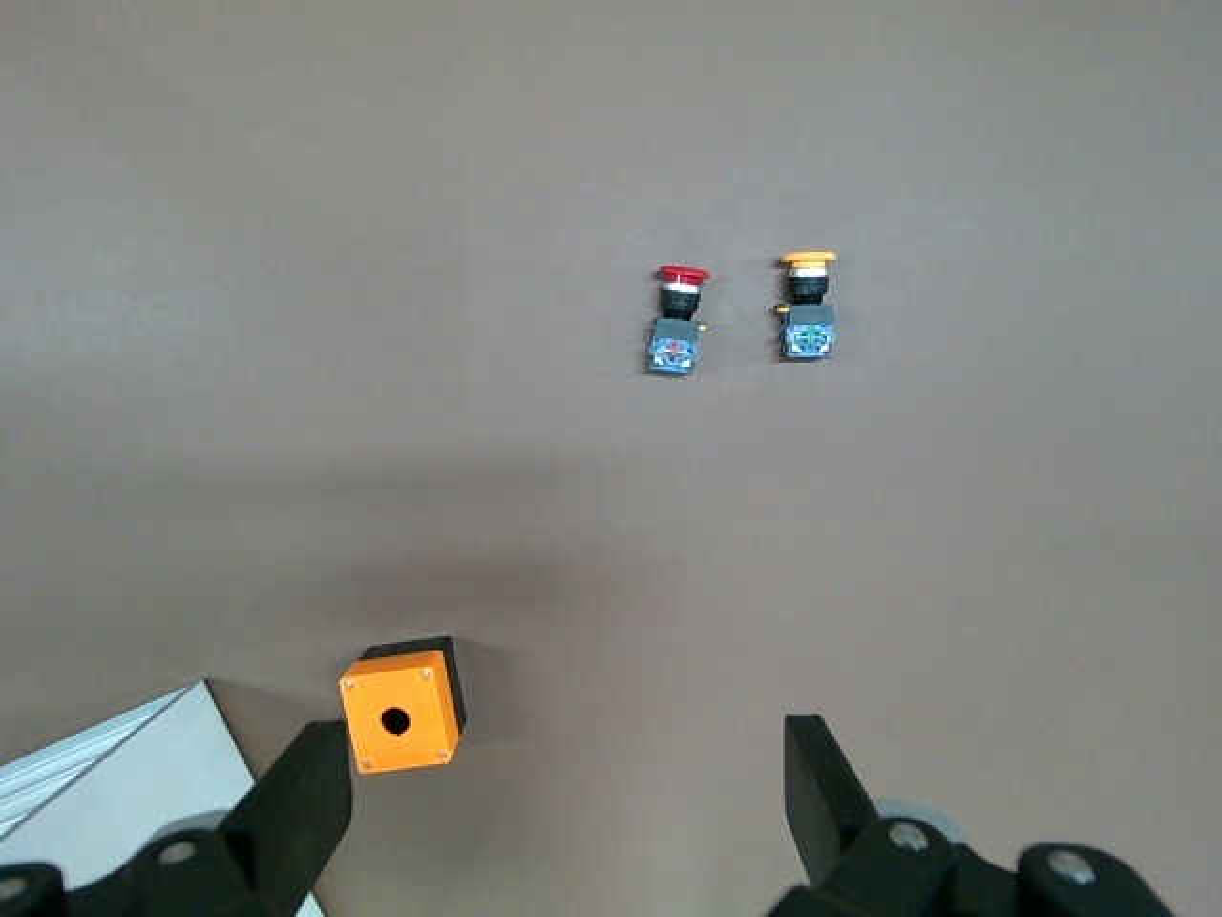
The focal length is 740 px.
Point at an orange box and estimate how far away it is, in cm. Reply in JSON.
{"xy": [401, 692], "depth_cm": 54.7}
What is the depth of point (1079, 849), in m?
0.10
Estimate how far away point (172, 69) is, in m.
0.55
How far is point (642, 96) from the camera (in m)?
0.55
